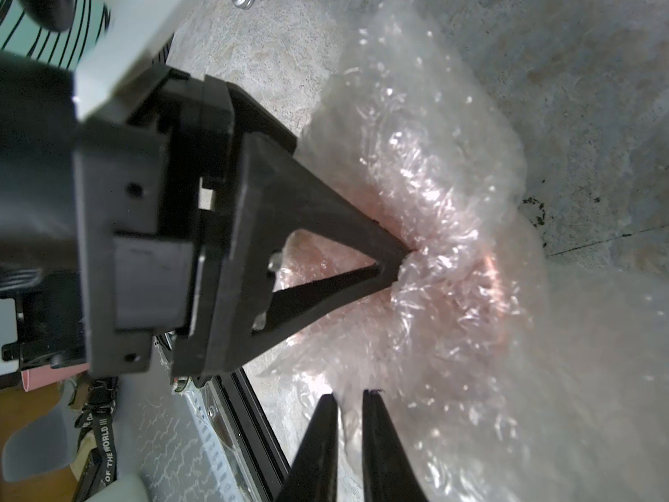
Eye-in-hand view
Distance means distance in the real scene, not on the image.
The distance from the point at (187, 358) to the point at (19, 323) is 29.6 centimeters.
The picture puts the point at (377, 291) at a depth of 12.8 centimeters.
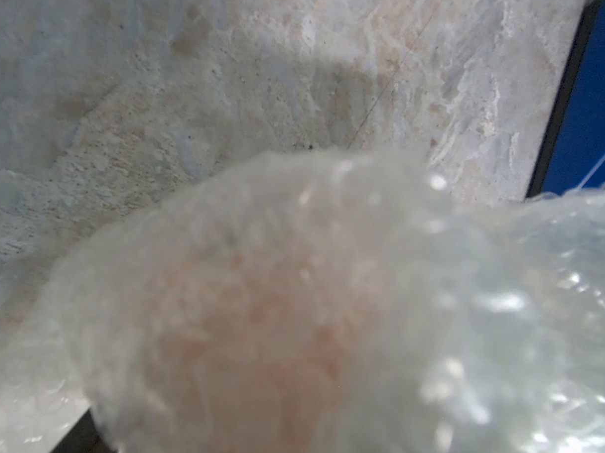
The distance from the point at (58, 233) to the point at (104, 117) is 4.2 centimeters.
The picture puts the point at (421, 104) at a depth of 19.0 centimeters.
